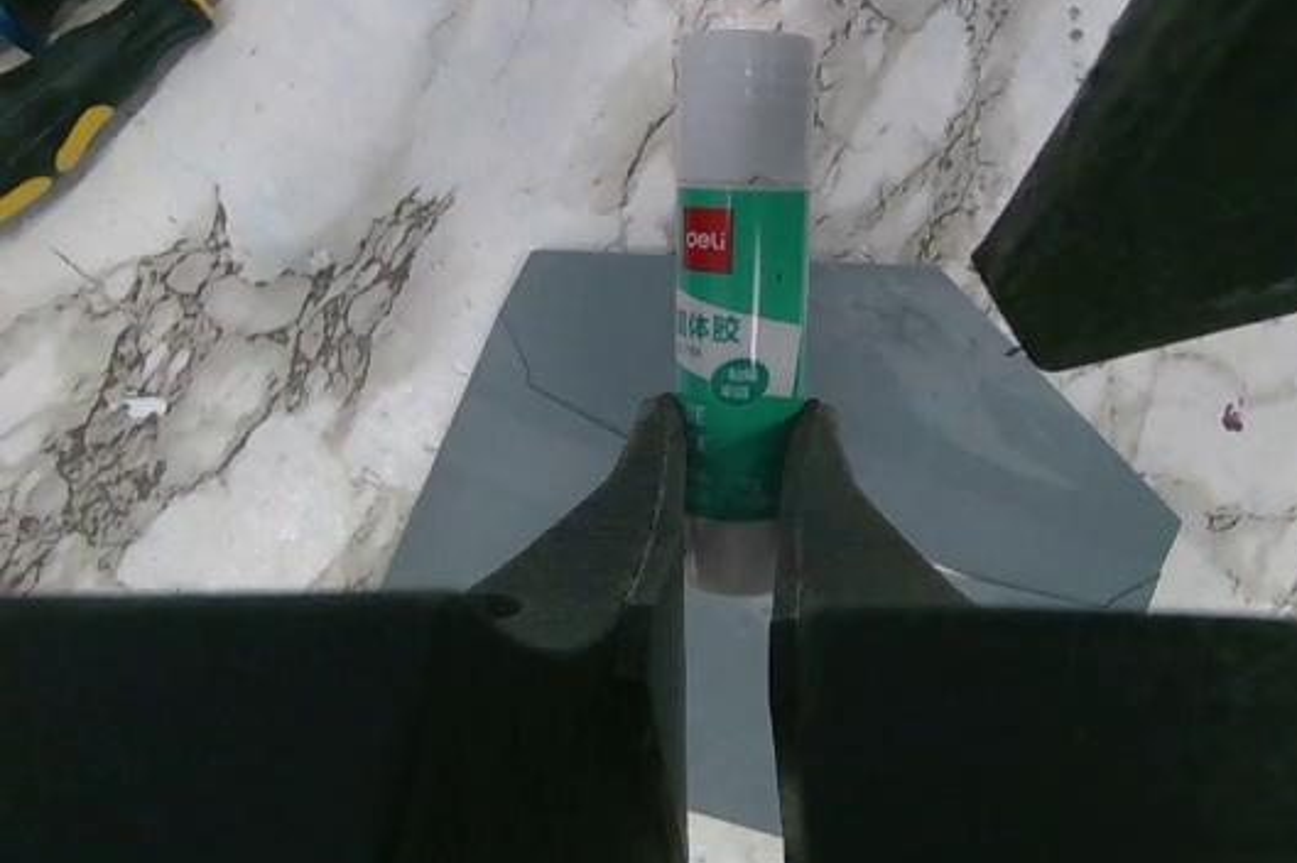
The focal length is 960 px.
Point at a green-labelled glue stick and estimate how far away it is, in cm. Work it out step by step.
Location: (744, 84)
Opposite edges: (677, 312), (805, 313)
Span in pixels = √((805 − 677)² + (313 − 312)²) = 128 px
Physical span ≈ 1.8 cm
Distance from the camera = focal length × physical span ÷ span in pixels = 960 × 1.8 ÷ 128 = 13.5 cm
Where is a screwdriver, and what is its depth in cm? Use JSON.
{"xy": [84, 84], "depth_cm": 22.6}
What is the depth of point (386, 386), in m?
0.256
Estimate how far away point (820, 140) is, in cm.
29.0
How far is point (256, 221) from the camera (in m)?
0.250
